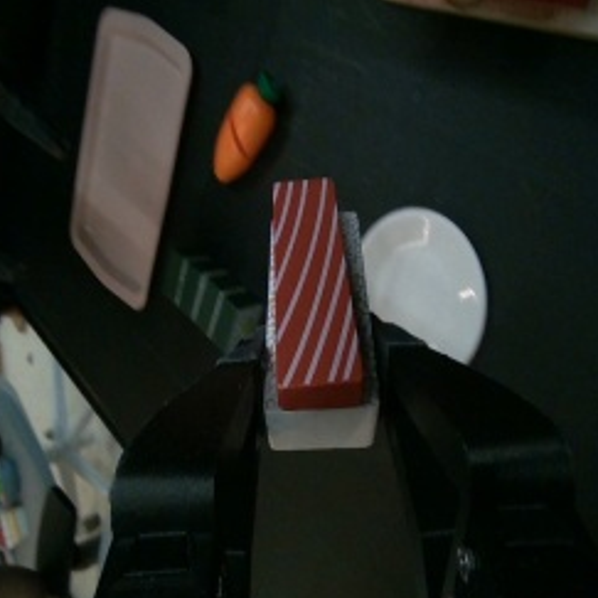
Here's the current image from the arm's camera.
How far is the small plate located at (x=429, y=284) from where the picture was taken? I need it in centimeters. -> 28.7 cm
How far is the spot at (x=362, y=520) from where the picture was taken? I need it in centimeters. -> 33.3 cm
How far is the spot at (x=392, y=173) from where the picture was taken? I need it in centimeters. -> 29.9 cm
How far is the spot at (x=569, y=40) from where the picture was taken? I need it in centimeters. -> 23.6 cm
